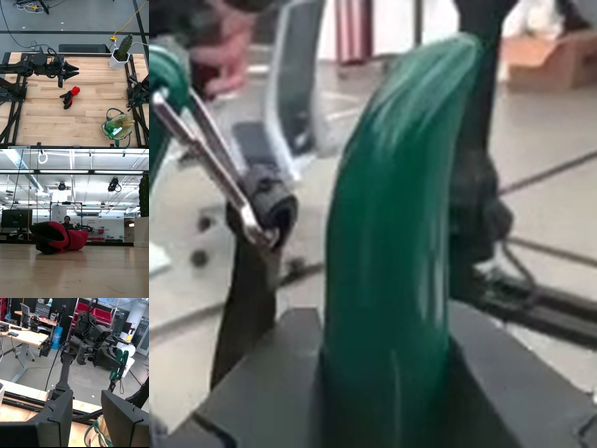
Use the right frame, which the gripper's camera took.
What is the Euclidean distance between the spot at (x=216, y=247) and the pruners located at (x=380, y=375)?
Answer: 334.1 cm
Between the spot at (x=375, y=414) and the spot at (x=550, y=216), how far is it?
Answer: 366.7 cm
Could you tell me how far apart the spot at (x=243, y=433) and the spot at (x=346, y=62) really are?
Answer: 652.4 cm
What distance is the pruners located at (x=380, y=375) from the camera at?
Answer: 9.0 cm
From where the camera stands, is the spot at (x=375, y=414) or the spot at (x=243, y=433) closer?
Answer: the spot at (x=243, y=433)
